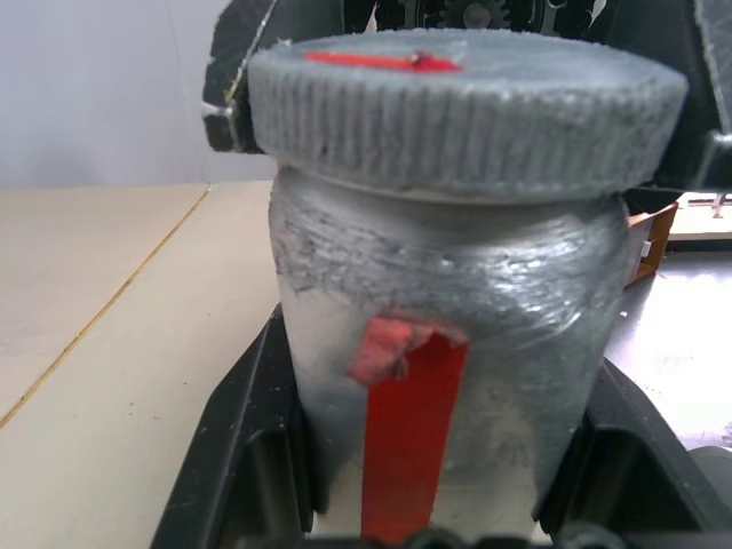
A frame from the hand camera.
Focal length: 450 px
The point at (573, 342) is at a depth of 0.054 m.
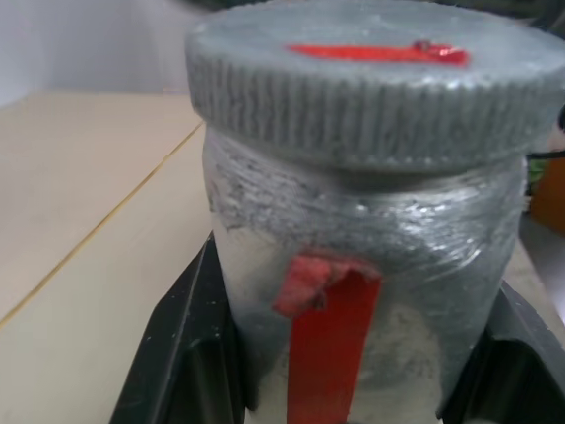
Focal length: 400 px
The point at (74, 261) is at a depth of 0.321 m.
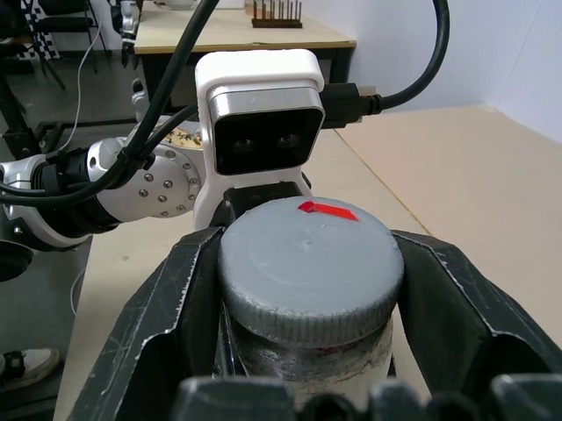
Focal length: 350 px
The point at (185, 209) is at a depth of 0.229 m.
